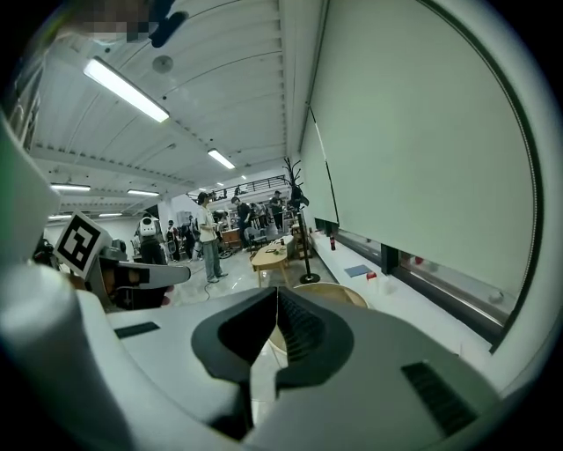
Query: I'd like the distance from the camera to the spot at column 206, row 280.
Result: The camera is 92.6 in from the spot at column 206, row 280.
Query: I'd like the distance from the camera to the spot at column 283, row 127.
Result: The camera is 102.9 in from the spot at column 283, row 127.
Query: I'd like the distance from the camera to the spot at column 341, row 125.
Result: The camera is 39.8 in from the spot at column 341, row 125.
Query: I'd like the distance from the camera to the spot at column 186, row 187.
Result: The camera is 170.0 in from the spot at column 186, row 187.
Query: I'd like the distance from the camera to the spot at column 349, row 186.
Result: The camera is 47.1 in from the spot at column 349, row 186.
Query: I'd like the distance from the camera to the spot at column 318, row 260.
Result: The camera is 97.3 in from the spot at column 318, row 260.
